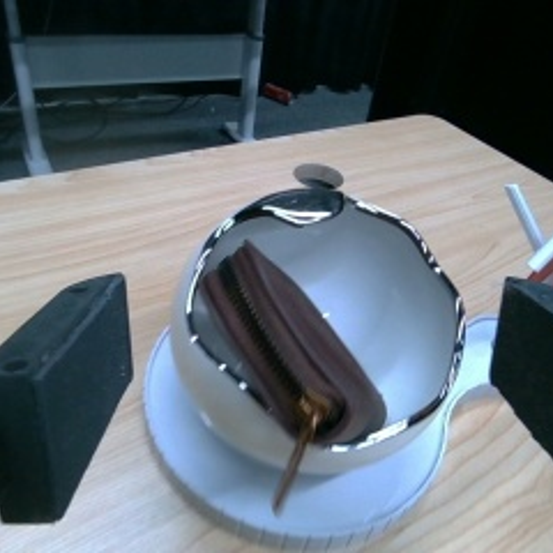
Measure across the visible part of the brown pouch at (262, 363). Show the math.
Actual size ≈ 7.2 cm
Edges: (203, 281), (321, 443)
Size in pixels = √((321 - 203)² + (443 - 281)²) = 200 px
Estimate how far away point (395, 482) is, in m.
0.245
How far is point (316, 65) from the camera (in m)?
2.348
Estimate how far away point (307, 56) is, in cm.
229.1
